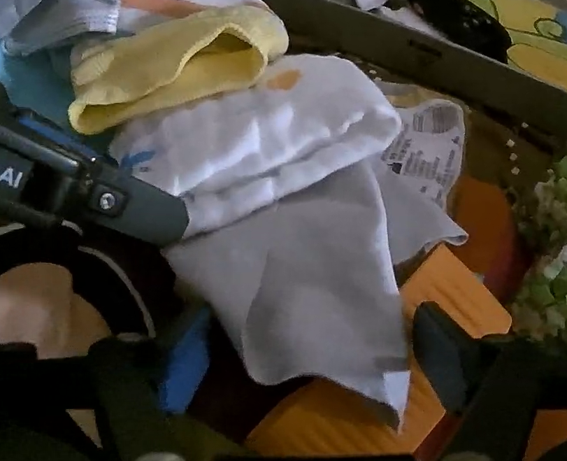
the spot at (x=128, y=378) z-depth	8.3 cm
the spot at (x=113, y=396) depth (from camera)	7.6 cm
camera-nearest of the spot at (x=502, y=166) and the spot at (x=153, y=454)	The spot at (x=153, y=454)
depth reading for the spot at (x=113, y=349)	9.3 cm
